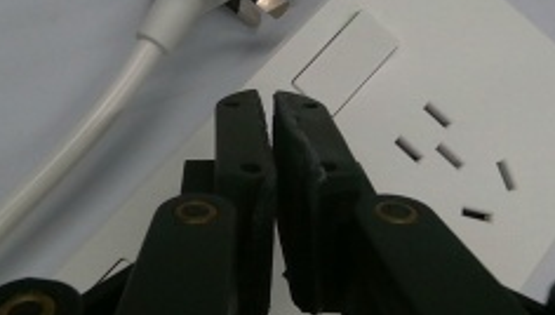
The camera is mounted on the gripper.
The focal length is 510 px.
What's the camera depth reading for point (537, 191) in cm? Reply in plain English.

The distance between the lens and point (537, 191) is 14.0 cm.

Please estimate how far point (27, 29) lies from point (537, 191). In cm, please. Reply in plain English.

The distance of point (27, 29) from point (537, 191) is about 15.0 cm.

Where along the depth axis is point (27, 29), counting from the camera in cm? Reply in plain English.

The camera is separated from point (27, 29) by 14.5 cm.

Depth comparison between point (62, 109) and point (222, 106): which is farther? Reply in plain English.

Measured from the camera, the farther of point (62, 109) and point (222, 106) is point (62, 109).

Tell me if point (217, 36) is beyond 7 cm from the camera.

Yes.

